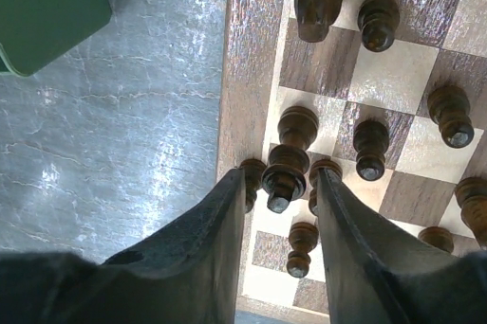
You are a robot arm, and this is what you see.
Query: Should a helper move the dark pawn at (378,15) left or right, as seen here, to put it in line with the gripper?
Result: Left.
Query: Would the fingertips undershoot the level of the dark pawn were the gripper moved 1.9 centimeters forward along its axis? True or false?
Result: True.
